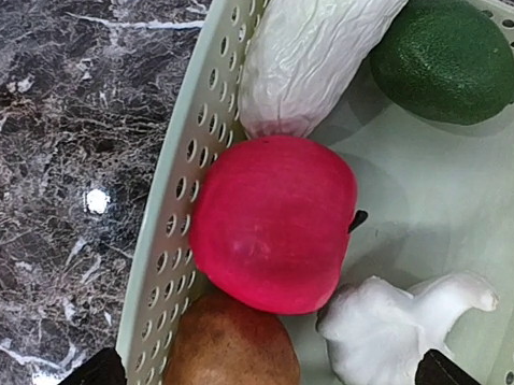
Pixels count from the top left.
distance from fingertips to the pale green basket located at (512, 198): 0.18 meters
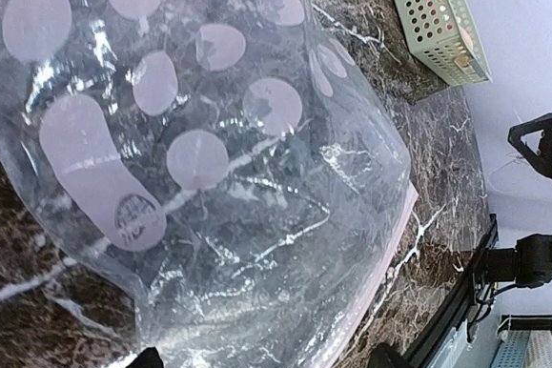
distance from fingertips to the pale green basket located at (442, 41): 0.42 meters
